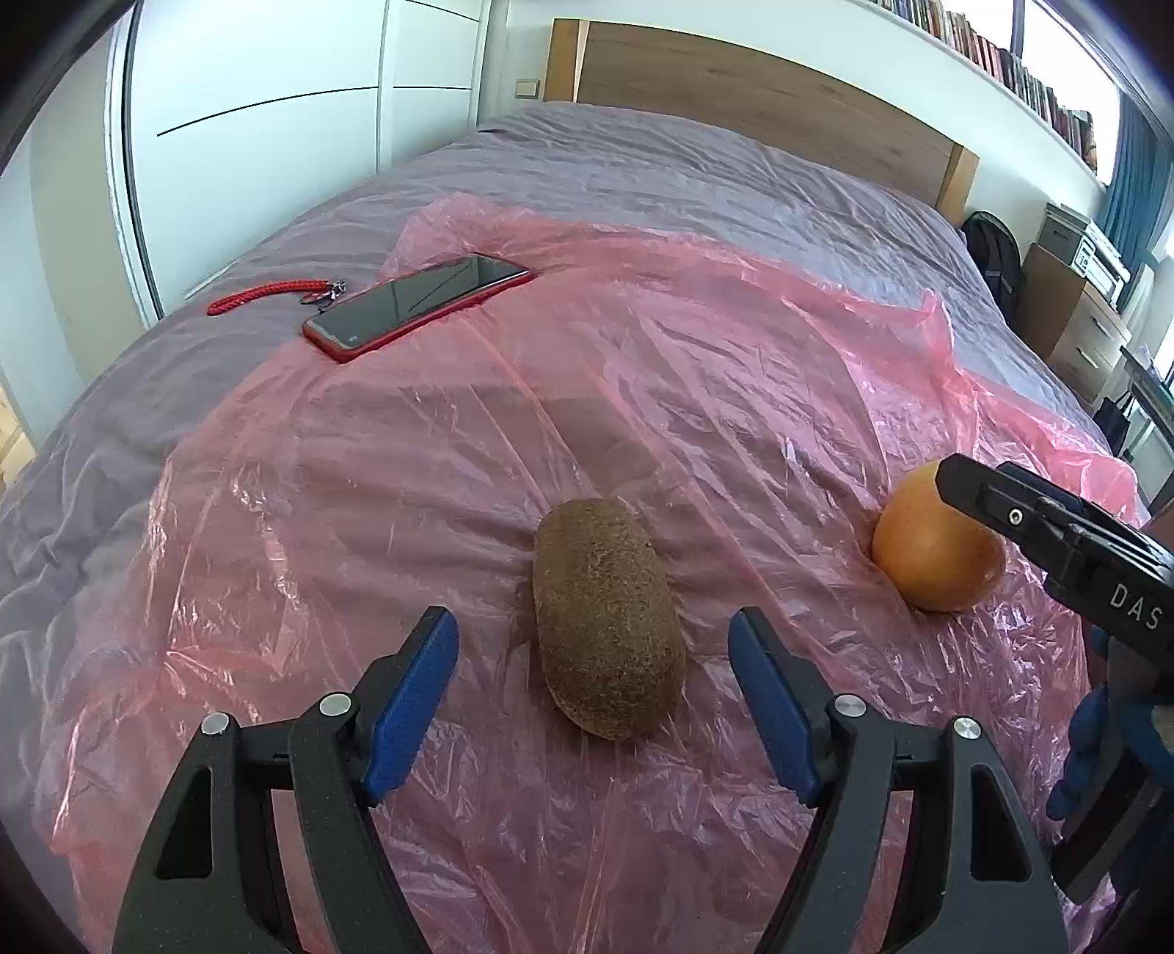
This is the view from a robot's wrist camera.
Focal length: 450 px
The phone at <356, 326> would end up on which side, left or right, if the picture were turned through 180°?
Options: left | right
=> right
If the kiwi at <609, 630> were shoved sideways into the phone at <356, 326>, which side of the kiwi at <609, 630> would take the hit, left or right, as the camera sees it?
Options: left | right
=> left
